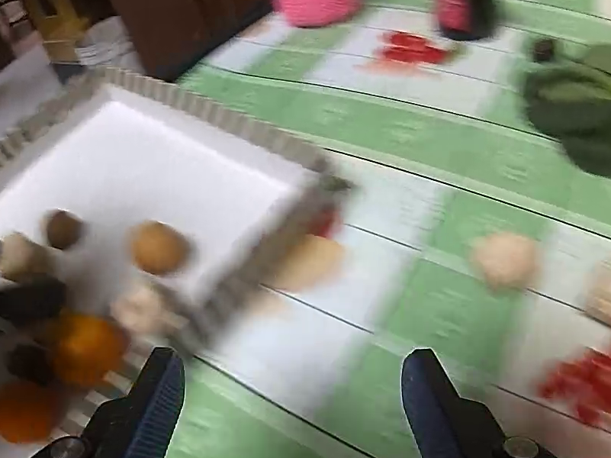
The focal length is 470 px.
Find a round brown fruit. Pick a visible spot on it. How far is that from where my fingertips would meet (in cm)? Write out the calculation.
Where the fingertips would meet: at (294, 365), depth ~ 12.9 cm
Round brown fruit: at (161, 249), depth ~ 22.2 cm
Ahead = object depth - fingertip depth = 22.2 - 12.9 = 9.3 cm
Right of the fingertips ~ -6.4 cm
Down from the fingertips ~ -3.0 cm
Straight-line distance = sqrt(ahead**2 + right**2 + down**2) = sqrt(9.3**2 + (-6.4)**2 + (-3.0)**2) = 11.7 cm
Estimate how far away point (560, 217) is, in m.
0.209
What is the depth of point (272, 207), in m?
0.249
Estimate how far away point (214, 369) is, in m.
0.201
